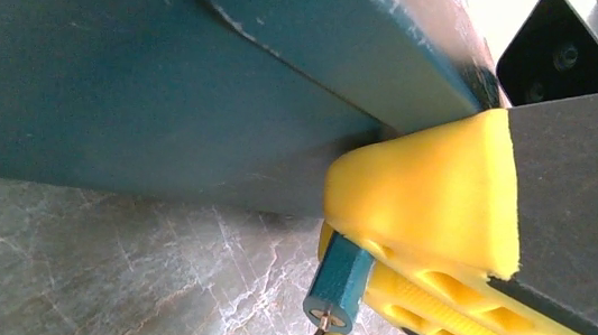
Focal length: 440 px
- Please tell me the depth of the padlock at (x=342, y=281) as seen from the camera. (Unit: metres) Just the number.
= 0.088
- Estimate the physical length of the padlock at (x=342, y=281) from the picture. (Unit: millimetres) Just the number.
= 19
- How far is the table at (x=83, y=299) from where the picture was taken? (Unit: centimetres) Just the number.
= 10.1
